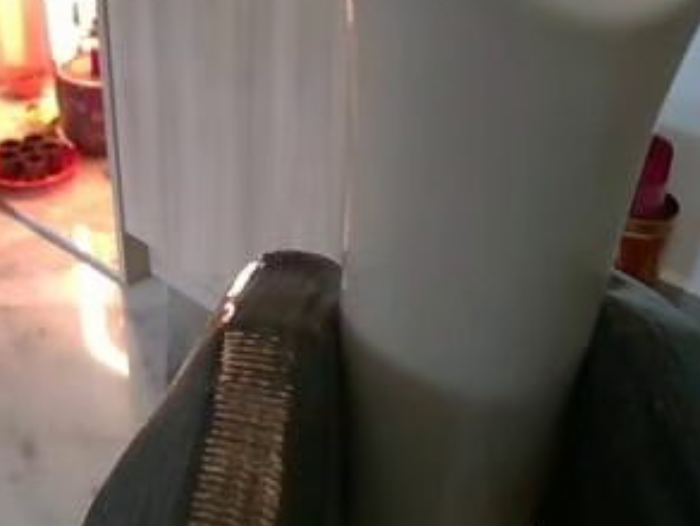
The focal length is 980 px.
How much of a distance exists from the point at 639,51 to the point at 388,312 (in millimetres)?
26

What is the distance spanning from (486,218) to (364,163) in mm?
11

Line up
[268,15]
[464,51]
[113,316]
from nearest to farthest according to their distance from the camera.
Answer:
[464,51], [268,15], [113,316]

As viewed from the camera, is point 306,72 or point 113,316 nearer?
point 306,72

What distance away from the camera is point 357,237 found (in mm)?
75

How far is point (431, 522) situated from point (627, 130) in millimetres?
38

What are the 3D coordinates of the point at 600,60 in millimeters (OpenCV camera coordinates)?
(16, -13, 61)

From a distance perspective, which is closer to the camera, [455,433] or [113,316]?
[455,433]

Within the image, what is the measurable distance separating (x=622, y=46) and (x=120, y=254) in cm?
134.1

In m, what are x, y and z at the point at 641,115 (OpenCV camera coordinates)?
(0.021, -0.011, 0.069)

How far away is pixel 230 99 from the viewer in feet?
3.522

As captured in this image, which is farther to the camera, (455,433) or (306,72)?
(306,72)

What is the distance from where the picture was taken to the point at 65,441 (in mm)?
1147

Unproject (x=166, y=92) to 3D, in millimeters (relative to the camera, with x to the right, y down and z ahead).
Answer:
(-216, -202, 1145)

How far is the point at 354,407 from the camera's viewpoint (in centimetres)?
8.0

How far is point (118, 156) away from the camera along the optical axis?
126.8 centimetres

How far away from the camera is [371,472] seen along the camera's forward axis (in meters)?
0.083

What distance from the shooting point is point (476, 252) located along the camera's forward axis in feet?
0.221

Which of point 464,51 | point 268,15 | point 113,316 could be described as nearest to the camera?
point 464,51

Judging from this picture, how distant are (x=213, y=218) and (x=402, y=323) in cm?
113.6

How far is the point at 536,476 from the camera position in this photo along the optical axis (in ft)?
0.280

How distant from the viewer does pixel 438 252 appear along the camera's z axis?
69mm

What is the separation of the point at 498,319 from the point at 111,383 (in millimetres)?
1210
